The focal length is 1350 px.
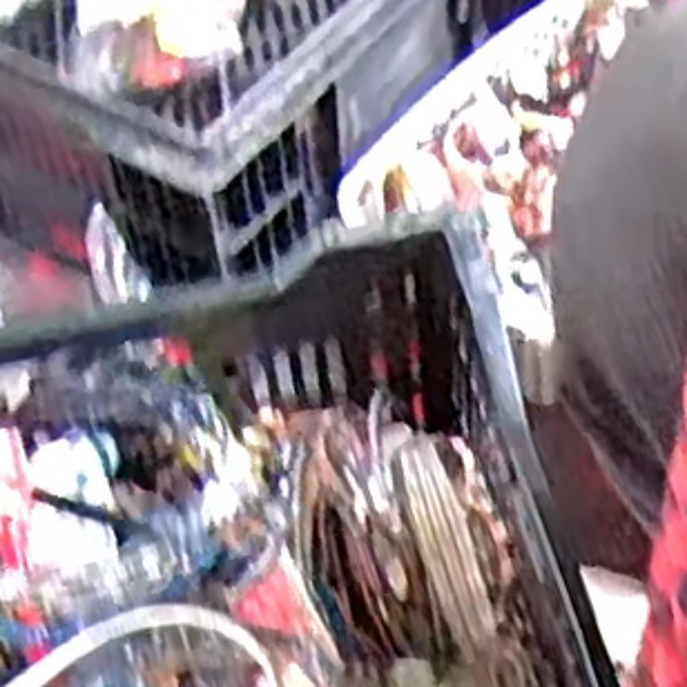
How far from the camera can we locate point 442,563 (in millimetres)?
614

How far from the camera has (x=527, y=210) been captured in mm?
824

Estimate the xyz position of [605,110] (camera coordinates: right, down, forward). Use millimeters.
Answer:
(76, -67, 388)

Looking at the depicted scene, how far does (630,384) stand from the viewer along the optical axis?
39.5 centimetres

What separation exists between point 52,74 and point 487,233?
0.268m

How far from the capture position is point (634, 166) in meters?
0.374

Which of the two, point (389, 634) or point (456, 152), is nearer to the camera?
point (389, 634)

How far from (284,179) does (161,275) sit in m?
0.098

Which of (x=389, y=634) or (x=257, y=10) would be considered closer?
(x=389, y=634)

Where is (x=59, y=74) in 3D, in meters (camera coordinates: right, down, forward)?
(-0.159, -0.150, 0.780)

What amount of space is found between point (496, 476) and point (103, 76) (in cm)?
32.9

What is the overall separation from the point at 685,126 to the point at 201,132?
1.430ft

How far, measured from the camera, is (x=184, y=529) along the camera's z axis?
1.888ft

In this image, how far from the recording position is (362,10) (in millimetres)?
810

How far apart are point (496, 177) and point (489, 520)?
0.278 meters

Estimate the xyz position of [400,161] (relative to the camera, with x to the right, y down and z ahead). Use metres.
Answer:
(0.038, -0.119, 0.890)

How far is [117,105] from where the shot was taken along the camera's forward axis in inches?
30.89

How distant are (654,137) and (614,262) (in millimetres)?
37

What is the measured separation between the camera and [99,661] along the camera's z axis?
57.5 centimetres

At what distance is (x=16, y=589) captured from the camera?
0.566 metres
